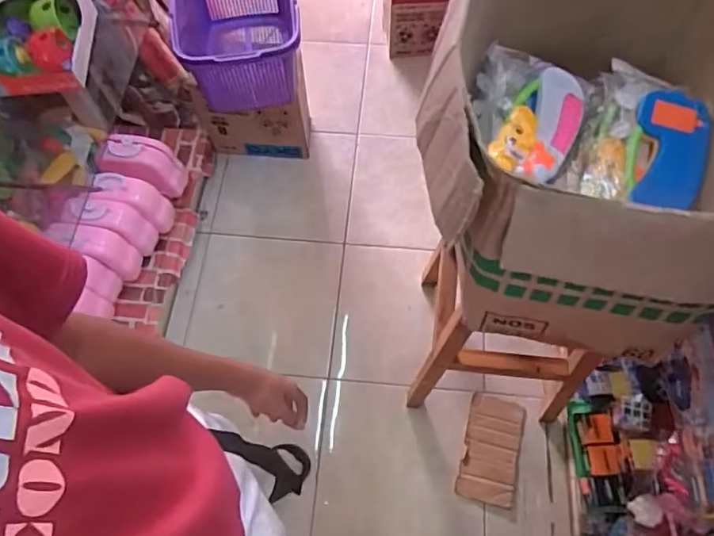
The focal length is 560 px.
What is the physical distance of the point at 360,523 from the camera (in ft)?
4.218

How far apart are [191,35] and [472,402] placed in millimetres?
1215

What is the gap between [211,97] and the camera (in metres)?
1.384

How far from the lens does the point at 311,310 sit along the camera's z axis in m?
1.530

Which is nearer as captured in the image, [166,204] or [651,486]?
[651,486]

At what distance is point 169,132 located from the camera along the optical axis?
1700mm

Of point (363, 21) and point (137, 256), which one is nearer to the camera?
point (137, 256)

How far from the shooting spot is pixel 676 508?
3.455 feet

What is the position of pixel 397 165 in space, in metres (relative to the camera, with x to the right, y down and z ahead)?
(0.121, -0.307, 1.669)

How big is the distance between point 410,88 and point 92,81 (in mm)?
940

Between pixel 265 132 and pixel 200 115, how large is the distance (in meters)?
0.192

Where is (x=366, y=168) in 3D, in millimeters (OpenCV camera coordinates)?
(28, -296, 1664)

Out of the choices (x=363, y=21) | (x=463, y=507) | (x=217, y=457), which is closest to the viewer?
(x=217, y=457)

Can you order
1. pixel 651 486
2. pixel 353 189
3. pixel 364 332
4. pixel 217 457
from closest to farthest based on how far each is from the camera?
1. pixel 217 457
2. pixel 651 486
3. pixel 364 332
4. pixel 353 189

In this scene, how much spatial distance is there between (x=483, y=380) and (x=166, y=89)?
1175 millimetres

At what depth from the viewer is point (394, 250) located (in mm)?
1570

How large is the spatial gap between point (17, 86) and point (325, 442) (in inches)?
41.20

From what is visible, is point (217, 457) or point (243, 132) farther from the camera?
point (243, 132)

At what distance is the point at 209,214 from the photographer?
63.95 inches

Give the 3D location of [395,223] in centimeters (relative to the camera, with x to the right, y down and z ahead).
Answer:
(10.8, -12.8, 159.1)

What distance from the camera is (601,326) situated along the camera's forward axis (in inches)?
26.46

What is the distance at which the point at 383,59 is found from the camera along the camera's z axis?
71.87 inches

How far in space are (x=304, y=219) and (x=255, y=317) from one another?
321 millimetres
